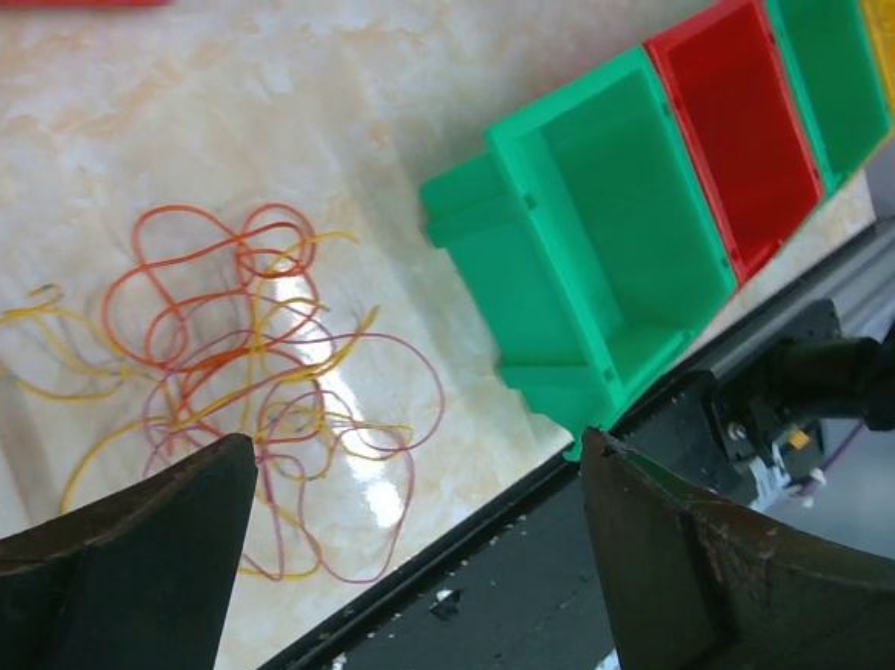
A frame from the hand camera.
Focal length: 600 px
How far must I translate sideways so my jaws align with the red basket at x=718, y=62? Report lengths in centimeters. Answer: Just about 19.3 centimeters to the right.
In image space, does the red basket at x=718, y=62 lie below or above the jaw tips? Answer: The red basket at x=718, y=62 appears above the jaw tips in the image.
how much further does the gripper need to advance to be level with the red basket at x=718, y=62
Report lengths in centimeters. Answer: About 31.6 centimeters.
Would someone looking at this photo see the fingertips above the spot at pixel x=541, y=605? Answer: Yes.
